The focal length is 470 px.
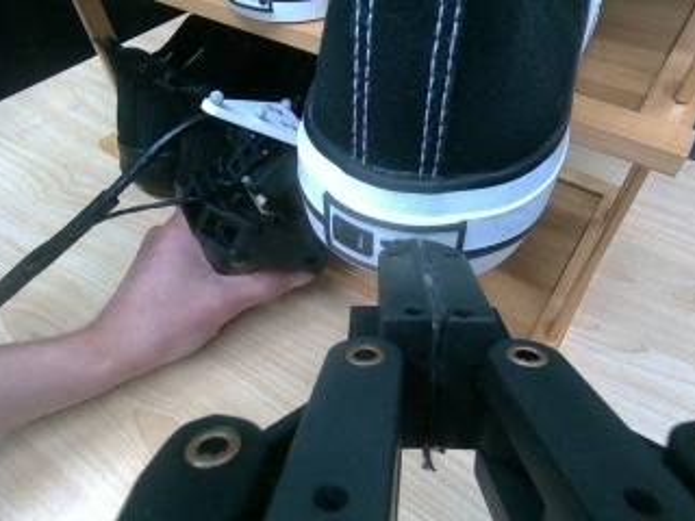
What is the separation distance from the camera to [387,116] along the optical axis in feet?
0.414

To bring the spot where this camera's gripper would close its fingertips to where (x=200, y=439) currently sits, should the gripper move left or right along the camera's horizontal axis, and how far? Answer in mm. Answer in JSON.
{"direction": "left", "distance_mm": 32}

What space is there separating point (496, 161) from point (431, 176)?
0.019 meters

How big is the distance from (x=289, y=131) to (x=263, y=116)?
0.017 metres

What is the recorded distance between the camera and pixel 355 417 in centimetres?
6.0

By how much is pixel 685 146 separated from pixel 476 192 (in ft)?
0.305

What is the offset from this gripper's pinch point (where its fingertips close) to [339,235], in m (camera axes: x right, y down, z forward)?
(-0.017, -0.014, 0.042)

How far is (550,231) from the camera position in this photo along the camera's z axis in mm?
390

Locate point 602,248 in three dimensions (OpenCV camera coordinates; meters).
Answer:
(0.138, -0.006, 0.248)

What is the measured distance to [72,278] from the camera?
1.251ft

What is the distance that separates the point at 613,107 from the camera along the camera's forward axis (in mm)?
180

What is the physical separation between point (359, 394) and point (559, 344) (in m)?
0.296

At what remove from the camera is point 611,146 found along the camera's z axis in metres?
0.174

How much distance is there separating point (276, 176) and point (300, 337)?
123 millimetres

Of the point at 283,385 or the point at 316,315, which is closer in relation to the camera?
the point at 283,385

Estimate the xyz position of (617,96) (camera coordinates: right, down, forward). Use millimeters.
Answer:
(114, -69, 192)

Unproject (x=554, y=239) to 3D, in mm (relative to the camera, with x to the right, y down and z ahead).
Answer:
(172, -17, 383)

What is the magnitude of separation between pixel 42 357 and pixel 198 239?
105mm

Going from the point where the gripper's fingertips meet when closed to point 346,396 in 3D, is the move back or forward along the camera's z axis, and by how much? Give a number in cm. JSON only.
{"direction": "back", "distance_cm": 4.8}

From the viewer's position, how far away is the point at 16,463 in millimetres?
289

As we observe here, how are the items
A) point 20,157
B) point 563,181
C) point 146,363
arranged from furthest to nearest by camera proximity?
point 20,157
point 563,181
point 146,363

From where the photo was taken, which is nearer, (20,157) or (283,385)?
(283,385)

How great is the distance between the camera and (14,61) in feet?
2.589

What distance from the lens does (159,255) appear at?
0.300m

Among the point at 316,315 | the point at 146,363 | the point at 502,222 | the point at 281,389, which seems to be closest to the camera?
the point at 502,222

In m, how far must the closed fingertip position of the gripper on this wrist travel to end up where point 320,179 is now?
0.053
